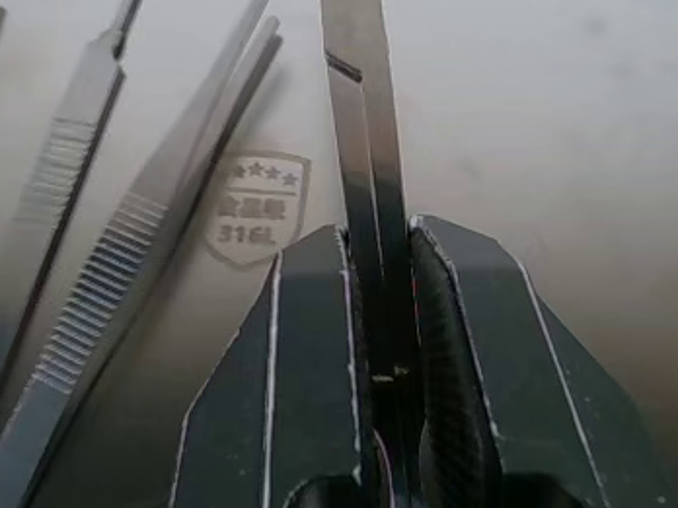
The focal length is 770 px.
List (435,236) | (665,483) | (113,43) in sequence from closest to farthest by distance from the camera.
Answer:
1. (665,483)
2. (435,236)
3. (113,43)

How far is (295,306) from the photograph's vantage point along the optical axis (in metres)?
0.08

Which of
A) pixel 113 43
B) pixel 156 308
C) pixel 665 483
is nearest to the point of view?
pixel 665 483

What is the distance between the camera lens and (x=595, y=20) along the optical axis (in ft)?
0.51

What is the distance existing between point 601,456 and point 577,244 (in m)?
0.07

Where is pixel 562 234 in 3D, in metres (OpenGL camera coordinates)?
(0.038, 0.004, -0.134)

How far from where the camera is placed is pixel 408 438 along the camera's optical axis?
0.09m

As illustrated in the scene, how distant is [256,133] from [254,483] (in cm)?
9.6

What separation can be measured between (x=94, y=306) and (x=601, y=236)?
0.09 m

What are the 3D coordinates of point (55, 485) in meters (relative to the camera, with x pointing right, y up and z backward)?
(-0.044, -0.036, -0.118)

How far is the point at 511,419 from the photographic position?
6.5 centimetres

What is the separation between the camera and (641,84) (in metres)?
0.15

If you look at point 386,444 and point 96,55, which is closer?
point 386,444

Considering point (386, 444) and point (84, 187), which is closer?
point (386, 444)

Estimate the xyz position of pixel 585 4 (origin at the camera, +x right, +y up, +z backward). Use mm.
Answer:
(51, 52, -157)

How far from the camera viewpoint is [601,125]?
0.14 metres

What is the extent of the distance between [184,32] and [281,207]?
0.157 ft

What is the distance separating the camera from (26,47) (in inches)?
6.21

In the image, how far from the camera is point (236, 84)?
15.2 cm

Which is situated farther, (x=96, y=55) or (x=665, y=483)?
(x=96, y=55)

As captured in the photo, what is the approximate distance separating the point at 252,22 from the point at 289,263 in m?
0.09

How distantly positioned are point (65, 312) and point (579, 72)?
106 mm

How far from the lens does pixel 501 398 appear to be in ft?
0.22
